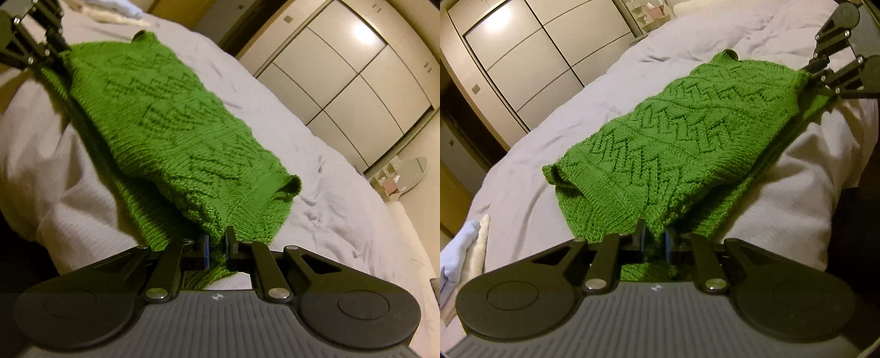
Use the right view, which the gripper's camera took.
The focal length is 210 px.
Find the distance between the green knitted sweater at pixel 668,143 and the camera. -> 8.3in
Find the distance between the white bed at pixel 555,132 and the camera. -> 24.7in
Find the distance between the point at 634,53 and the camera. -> 36.8in
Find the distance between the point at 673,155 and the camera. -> 7.6in
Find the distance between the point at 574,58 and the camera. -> 66.6in
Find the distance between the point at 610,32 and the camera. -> 68.2in
